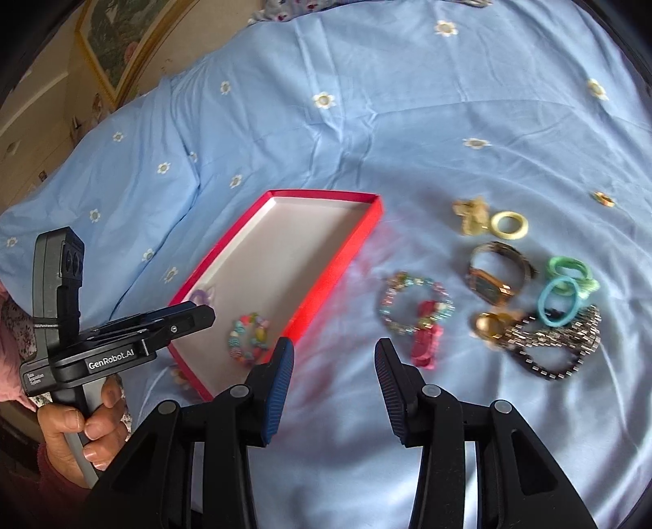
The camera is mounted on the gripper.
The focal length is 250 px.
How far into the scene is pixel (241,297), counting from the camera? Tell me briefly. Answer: Maybe 11.8 inches.
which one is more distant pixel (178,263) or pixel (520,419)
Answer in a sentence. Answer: It's pixel (178,263).
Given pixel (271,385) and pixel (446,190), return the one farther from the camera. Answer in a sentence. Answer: It's pixel (446,190).
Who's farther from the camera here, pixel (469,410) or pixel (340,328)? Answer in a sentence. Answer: That would be pixel (340,328).
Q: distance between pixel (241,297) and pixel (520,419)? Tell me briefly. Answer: Just about 11.8 inches.
